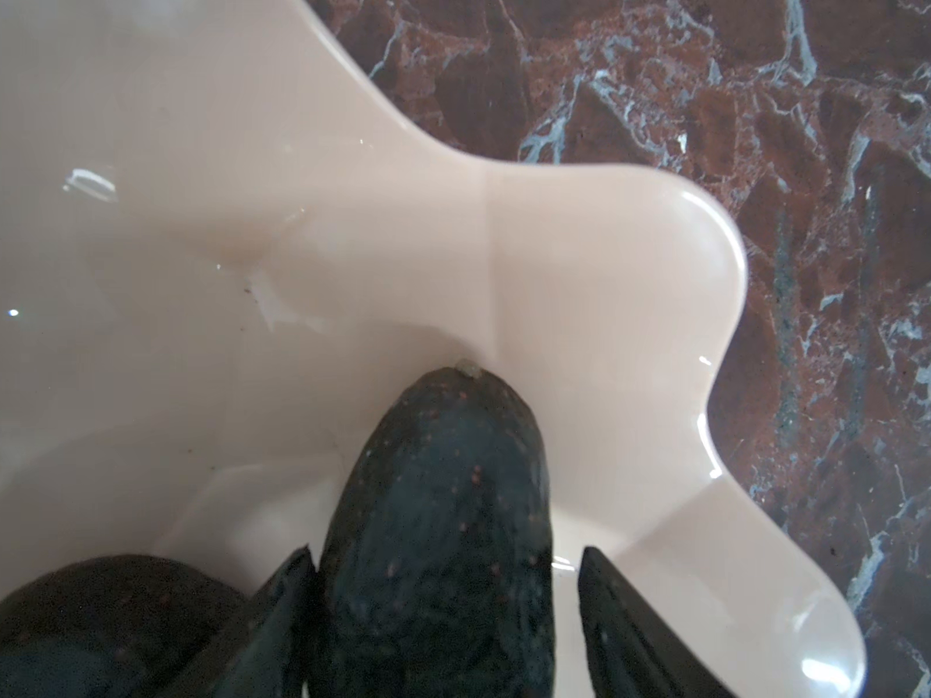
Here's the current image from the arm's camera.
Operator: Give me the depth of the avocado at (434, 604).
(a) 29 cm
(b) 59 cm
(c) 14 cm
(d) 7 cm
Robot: (d) 7 cm
